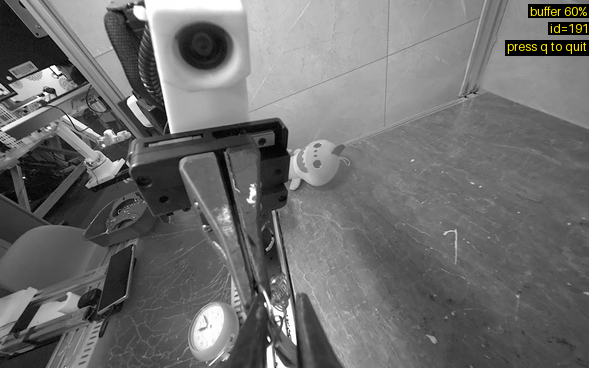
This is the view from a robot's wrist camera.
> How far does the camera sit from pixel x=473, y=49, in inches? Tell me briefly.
Pixel x=473, y=49 sits about 24.8 inches away.
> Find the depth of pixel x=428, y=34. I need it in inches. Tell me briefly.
23.2 inches.
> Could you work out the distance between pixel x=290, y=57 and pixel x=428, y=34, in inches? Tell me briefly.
About 15.8 inches, straight-line.
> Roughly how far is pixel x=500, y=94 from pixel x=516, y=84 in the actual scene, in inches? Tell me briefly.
The distance is about 1.9 inches.
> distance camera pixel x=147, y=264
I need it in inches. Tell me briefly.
That's 22.9 inches.
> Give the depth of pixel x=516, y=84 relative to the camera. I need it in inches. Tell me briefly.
Approximately 22.7 inches.
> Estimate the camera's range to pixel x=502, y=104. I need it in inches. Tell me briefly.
22.7 inches, roughly.
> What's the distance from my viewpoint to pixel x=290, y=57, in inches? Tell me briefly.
I'd estimate 22.5 inches.
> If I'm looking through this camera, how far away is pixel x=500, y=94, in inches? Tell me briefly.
The camera is 24.5 inches from pixel x=500, y=94.
